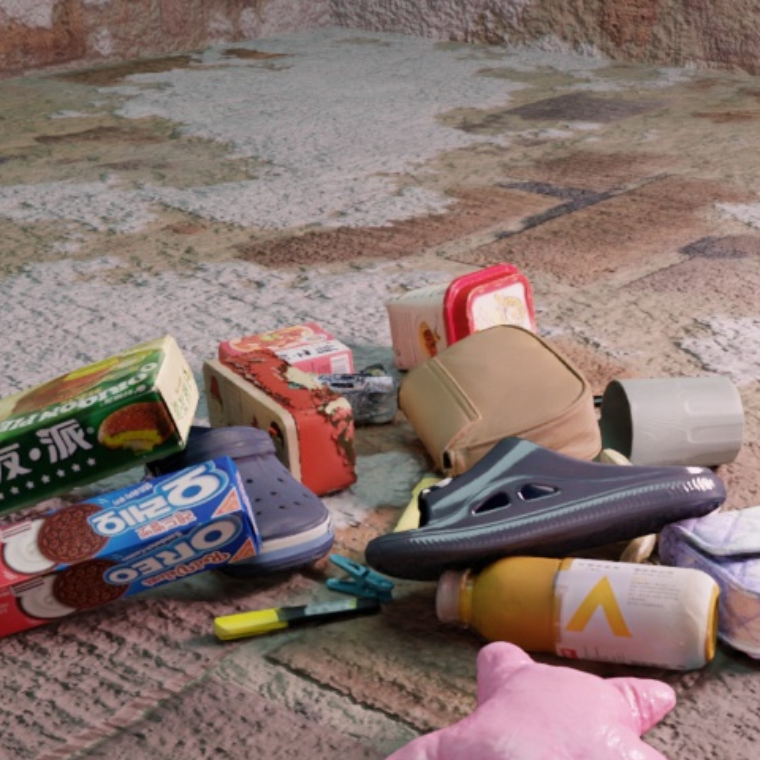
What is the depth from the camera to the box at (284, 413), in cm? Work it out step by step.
Opposite edges: (204, 363), (355, 464)
Physical span across the line of sight ≈ 15.8 cm
Span in pixels = √((355 − 204)² + (464 − 363)²) = 182 px
Focal length ≈ 1450 px
Distance from the camera = focal length × physical span / span in pixels = 1450 × 15.8 / 182 = 125.9 cm
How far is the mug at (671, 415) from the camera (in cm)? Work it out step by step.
Opposite edges: (598, 421), (745, 421)
Physical span across the line of sight ≈ 12.9 cm
Span in pixels = 745 − 598 = 147 px
Distance from the camera = focal length × physical span / span in pixels = 1450 × 12.9 / 147 = 127.2 cm
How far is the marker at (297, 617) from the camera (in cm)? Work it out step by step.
Opposite edges: (213, 631), (375, 600)
Physical span across the line of sight ≈ 11.8 cm
Span in pixels = √((375 − 213)² + (631 − 600)²) = 165 px
Distance from the camera = focal length × physical span / span in pixels = 1450 × 11.8 / 165 = 103.7 cm
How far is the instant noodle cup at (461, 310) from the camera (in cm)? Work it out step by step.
Opposite edges: (391, 336), (532, 291)
Physical span across the line of sight ≈ 15.0 cm
Span in pixels = √((532 − 391)² + (336 − 291)²) = 148 px
Distance from the camera = focal length × physical span / span in pixels = 1450 × 15.0 / 148 = 147.0 cm
